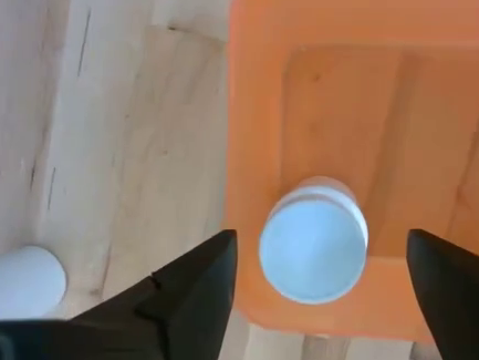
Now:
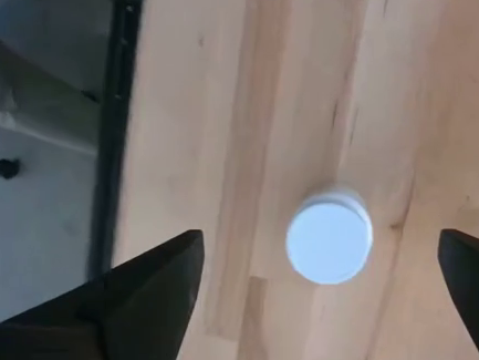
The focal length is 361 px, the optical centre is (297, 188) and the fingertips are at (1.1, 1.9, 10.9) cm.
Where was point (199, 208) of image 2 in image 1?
out of view
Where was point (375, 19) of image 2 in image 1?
[70, 76]
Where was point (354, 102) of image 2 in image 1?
[52, 164]
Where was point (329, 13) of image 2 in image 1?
[26, 68]
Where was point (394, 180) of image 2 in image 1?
[91, 247]
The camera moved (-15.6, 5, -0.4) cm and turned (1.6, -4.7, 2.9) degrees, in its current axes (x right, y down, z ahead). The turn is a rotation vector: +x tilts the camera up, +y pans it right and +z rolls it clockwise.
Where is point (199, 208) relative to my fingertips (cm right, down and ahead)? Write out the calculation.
Match in image 1: out of view, so can't triangulate
Estimated depth ≈ 23.5 cm
Right of the camera = (x − centre x) × depth / focal length = (199 − 297) × 23.5 / 361 = -6.4 cm
Down from the camera = (y − centre y) × depth / focal length = (208 − 188) × 23.5 / 361 = 1.3 cm
From the fingertips = (right, down, depth) − fingertips = (-6.4, 1.3, 23.5) − (1.1, 1.9, 10.9) = (-7.5, -0.6, 12.6) cm
Would closing now pinch that exact spot? no
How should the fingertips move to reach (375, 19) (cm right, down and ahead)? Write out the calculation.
Match in image 1: (70, 76)
Lens distortion: small
With the camera's turn undone = (70, 76) rotated by (-1.6, 4.7, -2.9) degrees = (106, 102)
Shift in x = 106 − 375 = -269 px
Pixels from centre = 106 − 297 = -191 px
Depth = (focal length × move right − pixels from centre × move ahead) / shift = (361 × (-15.6) − (-191) × (-0.4)) / (-269) = (-5631.6 − 76.4) / (-269) = -5708 / (-269) = 21.2 cm
Right of the camera = (x − centre x) × depth / focal length = (375 − 297) × 21.2 / 361 = 4.6 cm
Down from the camera = (y − centre y) × depth / focal length = (19 − 188) × 21.2 / 361 = -9.9 cm
From the fingertips = (right, down, depth) − fingertips = (4.6, -9.9, 21.2) − (1.1, 1.9, 10.9) = (3.5, -11.8, 10.3) cm
Would closing now pinch that exact spot? no
